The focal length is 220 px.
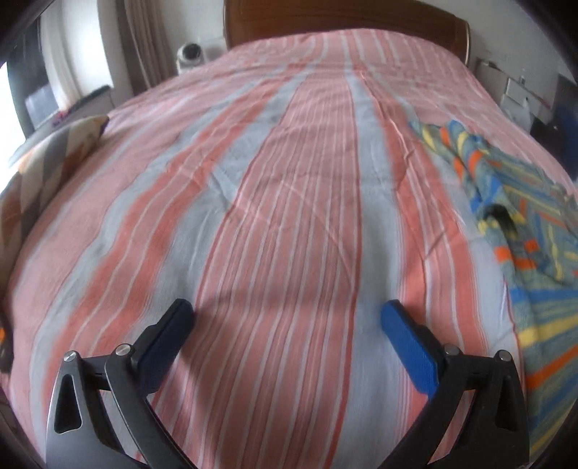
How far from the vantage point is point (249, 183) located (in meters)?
0.154

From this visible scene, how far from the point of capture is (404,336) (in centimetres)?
7.3

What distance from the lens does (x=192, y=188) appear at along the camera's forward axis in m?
0.155

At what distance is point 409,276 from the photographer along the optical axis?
0.103 metres

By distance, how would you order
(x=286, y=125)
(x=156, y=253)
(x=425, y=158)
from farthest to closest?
(x=286, y=125) → (x=425, y=158) → (x=156, y=253)

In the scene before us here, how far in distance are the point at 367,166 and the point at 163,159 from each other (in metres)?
0.189

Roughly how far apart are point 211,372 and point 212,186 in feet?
0.406

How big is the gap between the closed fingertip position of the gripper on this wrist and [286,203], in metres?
0.058

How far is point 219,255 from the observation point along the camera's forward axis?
0.117 meters

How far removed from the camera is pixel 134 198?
0.153 metres

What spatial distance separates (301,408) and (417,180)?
0.172 m

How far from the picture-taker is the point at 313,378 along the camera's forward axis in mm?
77

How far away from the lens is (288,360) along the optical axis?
3.25 inches

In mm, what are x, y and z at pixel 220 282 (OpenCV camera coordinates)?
(-33, 22, 107)

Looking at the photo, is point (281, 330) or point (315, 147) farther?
point (315, 147)

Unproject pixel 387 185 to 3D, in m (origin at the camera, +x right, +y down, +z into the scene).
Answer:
(0.074, -0.039, 0.149)

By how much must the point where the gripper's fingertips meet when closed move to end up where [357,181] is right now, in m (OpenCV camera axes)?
(0.052, -0.076, 0.021)

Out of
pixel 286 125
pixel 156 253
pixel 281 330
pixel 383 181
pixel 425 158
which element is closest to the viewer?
pixel 281 330

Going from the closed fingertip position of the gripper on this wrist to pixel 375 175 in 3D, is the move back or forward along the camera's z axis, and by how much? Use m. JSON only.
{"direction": "forward", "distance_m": 0.026}

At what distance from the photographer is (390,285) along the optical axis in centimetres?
10.1

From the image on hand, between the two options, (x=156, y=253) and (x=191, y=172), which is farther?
(x=191, y=172)

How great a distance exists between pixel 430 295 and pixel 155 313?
141 millimetres

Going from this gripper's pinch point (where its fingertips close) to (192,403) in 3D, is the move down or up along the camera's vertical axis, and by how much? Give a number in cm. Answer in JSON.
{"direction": "down", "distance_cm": 3.5}

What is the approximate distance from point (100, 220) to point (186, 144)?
11.8 cm

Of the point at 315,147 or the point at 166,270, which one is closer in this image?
the point at 166,270

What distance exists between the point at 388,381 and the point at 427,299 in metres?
0.046

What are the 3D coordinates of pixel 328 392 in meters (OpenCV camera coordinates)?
(0.017, 0.061, 0.073)
